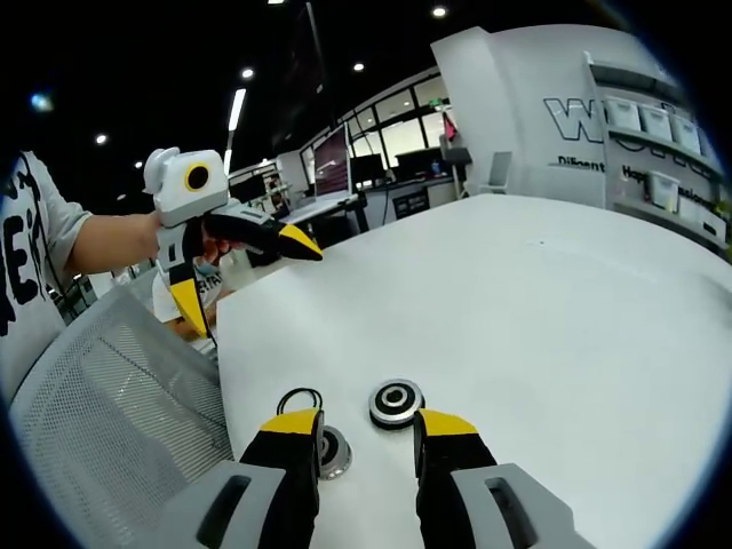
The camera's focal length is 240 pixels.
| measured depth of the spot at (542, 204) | 70.4 cm |
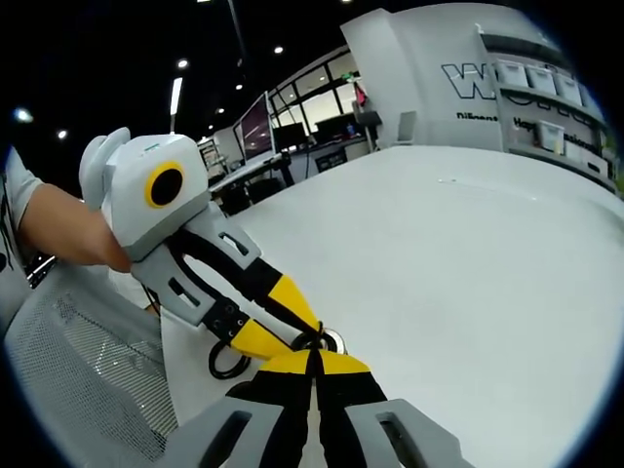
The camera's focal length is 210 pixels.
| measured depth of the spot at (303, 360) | 8.8 cm |
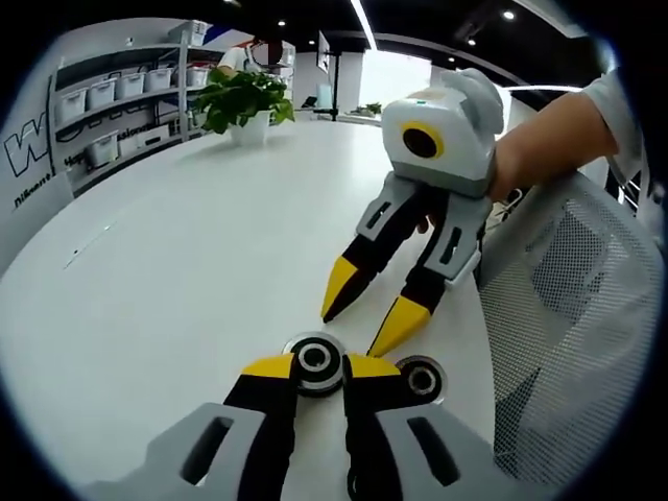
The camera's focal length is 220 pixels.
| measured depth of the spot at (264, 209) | 30.6 cm |
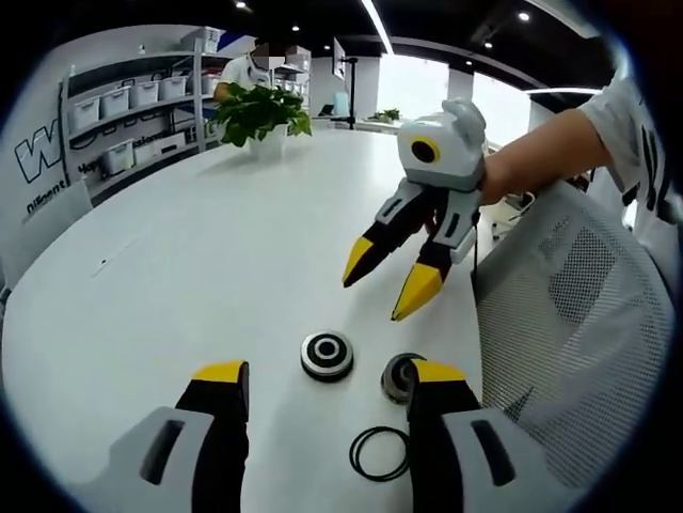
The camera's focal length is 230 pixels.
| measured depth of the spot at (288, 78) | 324.3 cm |
